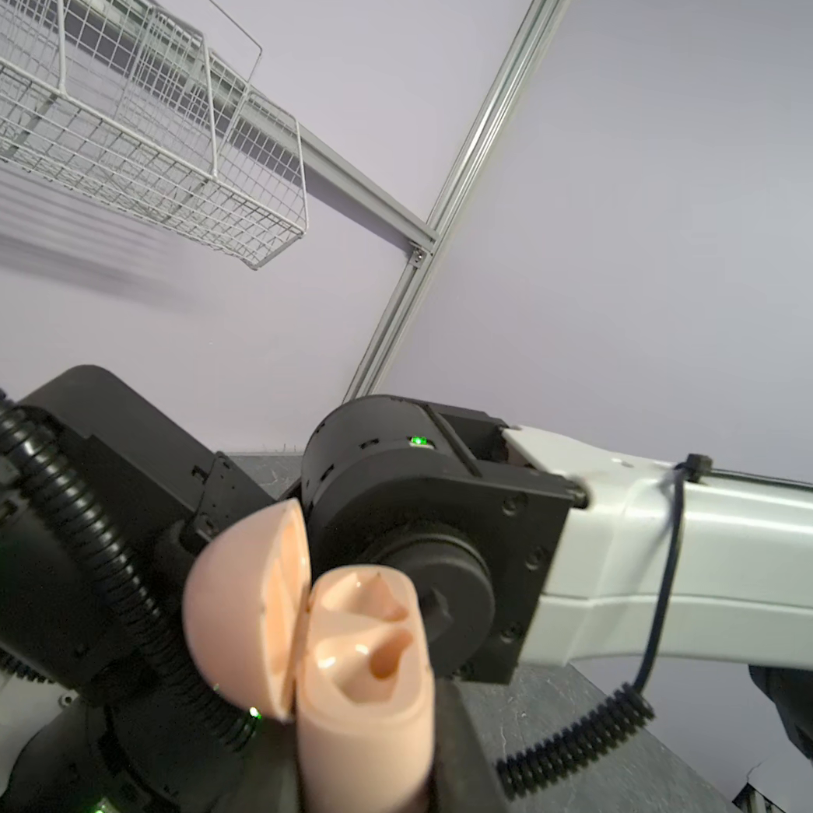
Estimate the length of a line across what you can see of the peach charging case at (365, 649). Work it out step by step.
Physical size ≈ 2.5 cm
Edge pixels: (270, 717), (419, 612)
Apparent size = √((419 - 270)² + (717 - 612)²) = 182 px
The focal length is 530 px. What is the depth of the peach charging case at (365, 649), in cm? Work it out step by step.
Depth = focal length · physical size / apparent size = 530 · 2.5 / 182 = 7.3 cm
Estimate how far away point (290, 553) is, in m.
0.085
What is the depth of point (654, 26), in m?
0.737
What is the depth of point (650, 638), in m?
0.152
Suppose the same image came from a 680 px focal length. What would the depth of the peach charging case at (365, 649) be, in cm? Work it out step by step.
Depth = focal length · physical size / apparent size = 680 · 2.5 / 182 = 9.3 cm
